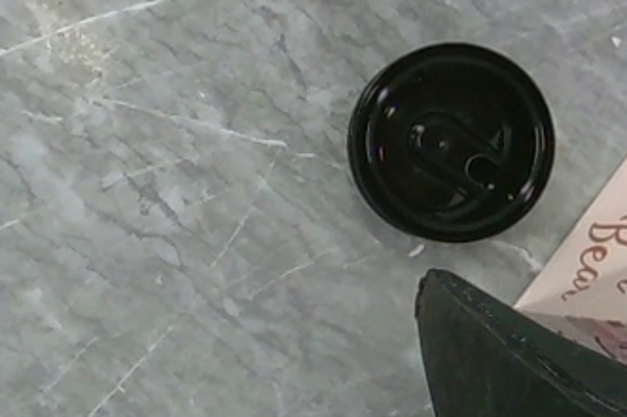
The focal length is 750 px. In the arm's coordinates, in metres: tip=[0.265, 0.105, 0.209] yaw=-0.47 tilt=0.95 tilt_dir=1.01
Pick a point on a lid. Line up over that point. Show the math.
Lid: pixel (453, 141)
Spot straight below the gripper: (167, 263)
Error right in the picture ~ 0.133 m
Error up in the picture ~ 0.058 m
Picture right, in the arm's axes = (cos(yaw), sin(yaw)) = (cos(-0.47), sin(-0.47)) = (0.892, -0.453)
Picture up, in the arm's axes = (-sin(yaw), cos(yaw)) = (0.453, 0.892)
Move = error right * picture right + error up * picture up = 0.133 * (0.892, -0.453) + 0.058 * (0.453, 0.892) = (0.145, -0.009) m
Target = tip + move = (0.265, 0.105) + (0.145, -0.009) = (0.410, 0.096) m
Distance to move = sqrt(0.145**2 + (-0.009)**2) = 0.145 m
Lined up already (within 0.02 m)? 0.145 >= 0.02, so no
